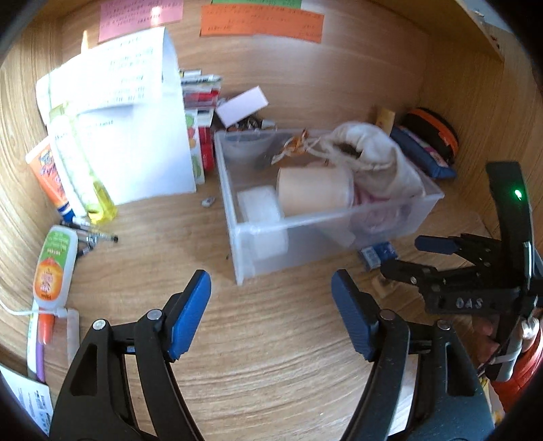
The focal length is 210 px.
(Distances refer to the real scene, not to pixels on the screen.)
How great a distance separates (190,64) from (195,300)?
0.342 meters

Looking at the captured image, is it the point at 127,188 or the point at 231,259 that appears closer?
the point at 231,259

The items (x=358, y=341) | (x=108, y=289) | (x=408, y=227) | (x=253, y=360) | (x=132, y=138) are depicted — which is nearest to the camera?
(x=358, y=341)

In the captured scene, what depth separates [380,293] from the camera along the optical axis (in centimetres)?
18.4

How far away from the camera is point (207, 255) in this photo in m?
0.207

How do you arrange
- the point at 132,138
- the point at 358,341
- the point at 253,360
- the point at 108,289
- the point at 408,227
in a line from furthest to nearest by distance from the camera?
1. the point at 408,227
2. the point at 132,138
3. the point at 108,289
4. the point at 253,360
5. the point at 358,341

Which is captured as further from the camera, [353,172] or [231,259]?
[231,259]

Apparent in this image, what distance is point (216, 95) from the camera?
8.36 inches

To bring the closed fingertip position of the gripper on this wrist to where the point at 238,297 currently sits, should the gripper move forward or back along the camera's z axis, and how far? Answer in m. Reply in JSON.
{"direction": "forward", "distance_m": 0.047}

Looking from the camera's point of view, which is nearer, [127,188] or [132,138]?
[132,138]

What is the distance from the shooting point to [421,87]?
355 mm

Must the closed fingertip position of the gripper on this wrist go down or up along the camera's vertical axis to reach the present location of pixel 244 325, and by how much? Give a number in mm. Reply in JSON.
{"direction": "down", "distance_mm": 55}

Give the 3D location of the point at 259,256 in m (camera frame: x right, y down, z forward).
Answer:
(-0.009, 0.030, 0.167)

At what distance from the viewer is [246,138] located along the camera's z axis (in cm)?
24.8

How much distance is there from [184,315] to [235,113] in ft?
0.894

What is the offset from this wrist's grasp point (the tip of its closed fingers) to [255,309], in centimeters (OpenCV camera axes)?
(-1.4, 4.4, 4.1)

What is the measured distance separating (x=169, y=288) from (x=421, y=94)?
65.8 centimetres

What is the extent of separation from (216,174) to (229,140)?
7.2cm

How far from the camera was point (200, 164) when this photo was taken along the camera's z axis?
10.60 inches

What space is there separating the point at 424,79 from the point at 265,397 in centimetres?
67.5

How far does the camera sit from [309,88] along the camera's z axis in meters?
0.334

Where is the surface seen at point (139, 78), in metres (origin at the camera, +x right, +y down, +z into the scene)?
(-0.113, -0.121, 0.120)

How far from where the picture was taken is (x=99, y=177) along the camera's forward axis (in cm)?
20.3

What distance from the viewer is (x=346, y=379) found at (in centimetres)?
12.6

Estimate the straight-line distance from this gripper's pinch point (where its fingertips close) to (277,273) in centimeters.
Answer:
7.0

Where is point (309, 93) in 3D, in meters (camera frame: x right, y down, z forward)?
(0.072, -0.241, 0.342)

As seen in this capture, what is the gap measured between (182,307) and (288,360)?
0.111m
